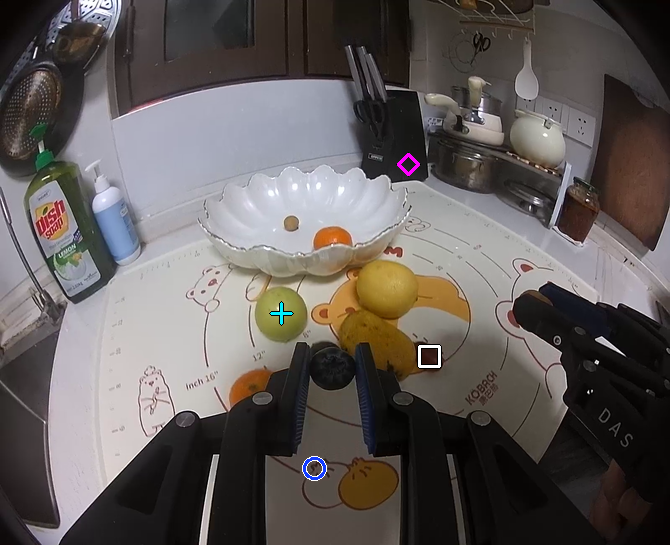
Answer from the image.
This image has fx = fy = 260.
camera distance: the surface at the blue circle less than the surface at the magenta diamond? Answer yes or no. yes
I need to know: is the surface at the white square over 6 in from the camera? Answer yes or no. yes
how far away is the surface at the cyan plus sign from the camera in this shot 8.4 in
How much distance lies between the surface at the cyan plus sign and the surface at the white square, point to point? 5.1 in
